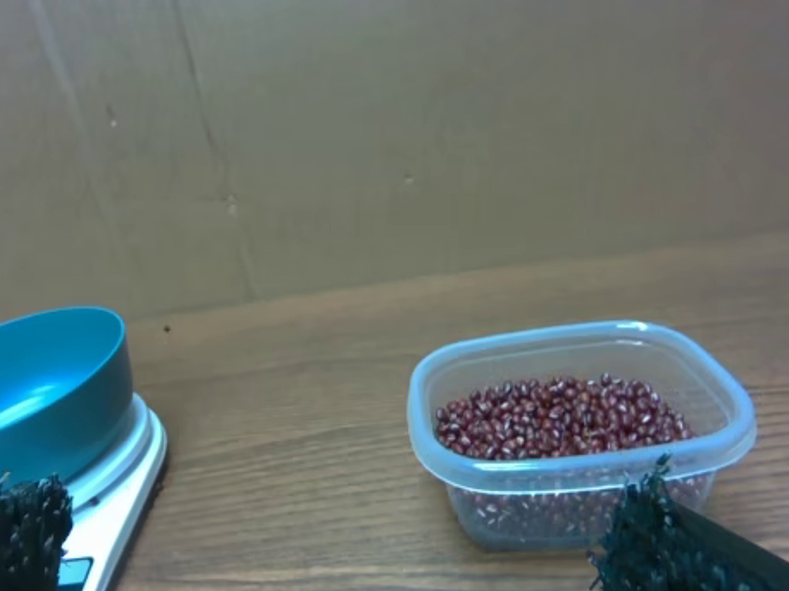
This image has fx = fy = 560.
If the bowl at pixel (529, 502) were dragged vertically to the bottom of the photo, would the bottom-right quarter contain it?
=> yes
Should someone behind the camera, looking the same way, grab the bowl at pixel (529, 502) with their right or left hand if they want to reach across their body?
=> left
